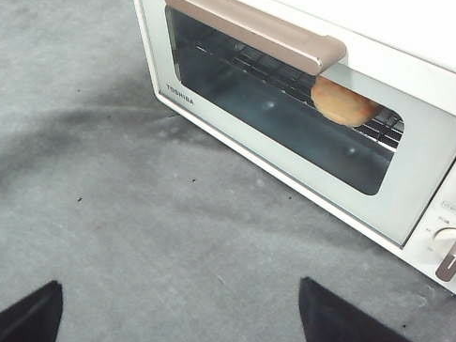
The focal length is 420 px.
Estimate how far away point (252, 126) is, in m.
0.412
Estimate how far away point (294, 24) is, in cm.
27.0
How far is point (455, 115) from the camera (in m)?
0.225
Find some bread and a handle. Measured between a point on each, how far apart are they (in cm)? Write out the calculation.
Bread: at (344, 107), depth: about 31.2 cm
Handle: at (302, 49), depth: about 24.8 cm
Gap across the image: about 5.4 cm
Depth gap = 31.2 - 24.8 = 6.4 cm
Total distance = sqrt(gap across the image^2 + depth gap^2) = sqrt(5.4^2 + 6.4^2) = 8.4 cm
